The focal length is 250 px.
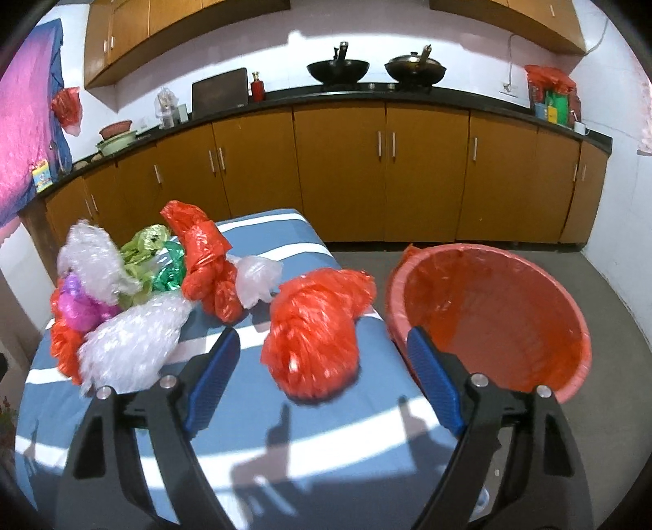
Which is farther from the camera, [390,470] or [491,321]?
[491,321]

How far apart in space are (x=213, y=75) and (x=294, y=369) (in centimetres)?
184.3

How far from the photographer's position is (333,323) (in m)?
0.175

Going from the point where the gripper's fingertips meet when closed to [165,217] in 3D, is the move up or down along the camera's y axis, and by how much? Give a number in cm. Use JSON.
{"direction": "up", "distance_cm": 8.6}

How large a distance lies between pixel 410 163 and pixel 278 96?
0.942 meters

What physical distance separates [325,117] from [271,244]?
76.9cm

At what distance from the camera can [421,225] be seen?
1.126 m

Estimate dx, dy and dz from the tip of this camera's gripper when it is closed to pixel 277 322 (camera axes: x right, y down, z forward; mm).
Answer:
(-36, 6, 52)

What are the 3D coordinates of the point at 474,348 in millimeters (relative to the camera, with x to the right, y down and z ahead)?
(276, 153, 385)

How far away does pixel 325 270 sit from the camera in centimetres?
21.8

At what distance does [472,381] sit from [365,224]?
1124 mm

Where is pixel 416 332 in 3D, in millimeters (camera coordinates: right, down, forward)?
(41, 29, 103)

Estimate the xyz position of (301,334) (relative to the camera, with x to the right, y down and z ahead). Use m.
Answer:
(-0.015, 0.046, 0.161)

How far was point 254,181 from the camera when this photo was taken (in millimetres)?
1069

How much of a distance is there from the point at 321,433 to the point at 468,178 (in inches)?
45.63

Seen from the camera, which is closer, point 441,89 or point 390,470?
point 390,470

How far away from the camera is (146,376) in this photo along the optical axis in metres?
0.138

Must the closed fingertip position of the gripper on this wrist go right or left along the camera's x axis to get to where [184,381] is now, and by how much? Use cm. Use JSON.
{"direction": "left", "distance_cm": 4.9}

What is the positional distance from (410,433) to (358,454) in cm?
4.0

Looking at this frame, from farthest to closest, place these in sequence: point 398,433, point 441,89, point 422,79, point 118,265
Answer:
point 441,89 > point 422,79 > point 118,265 > point 398,433

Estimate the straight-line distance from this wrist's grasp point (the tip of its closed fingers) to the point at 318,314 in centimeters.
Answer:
4.6

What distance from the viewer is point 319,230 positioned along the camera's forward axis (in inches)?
47.27

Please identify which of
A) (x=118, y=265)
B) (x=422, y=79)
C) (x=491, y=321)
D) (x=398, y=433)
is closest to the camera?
(x=398, y=433)

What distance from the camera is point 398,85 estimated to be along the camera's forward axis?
979 mm

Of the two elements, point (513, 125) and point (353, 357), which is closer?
point (353, 357)

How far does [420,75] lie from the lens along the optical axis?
872mm

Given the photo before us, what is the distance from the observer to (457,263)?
34.7cm
